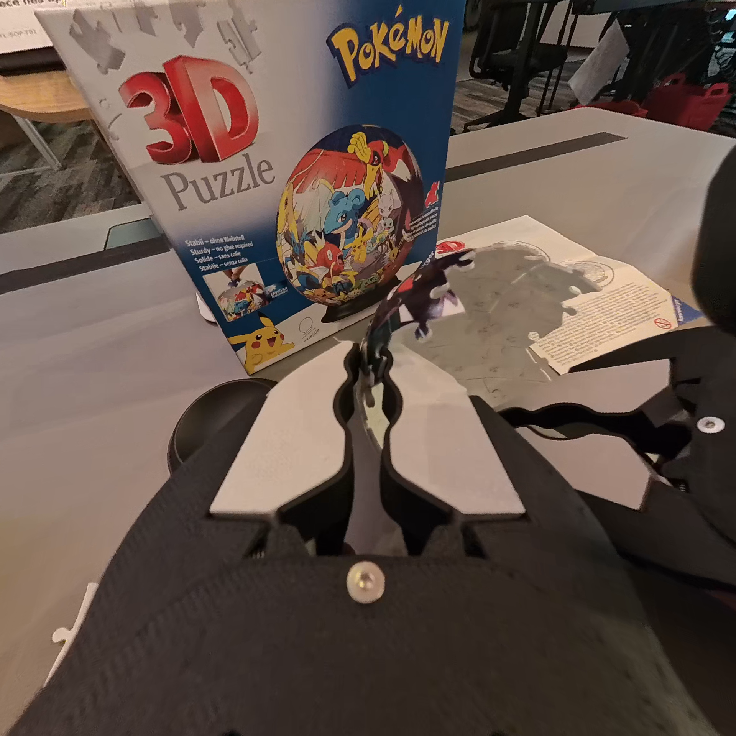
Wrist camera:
Which is the closer of the two, the half-built puzzle ball at column 490, row 318 or the red bag at column 693, row 101?
[A] the red bag [B] the half-built puzzle ball
B
Could you estimate how much farther the bench at column 99, row 358 is from the camera than point column 529, row 491?
[A] 0.75 m [B] 0.20 m [C] 0.39 m [D] 0.10 m
B
What depth does the camera see the puzzle box at column 278, row 167 at?
[A] 0.26 m [B] 0.42 m [C] 0.68 m [D] 0.16 m
D
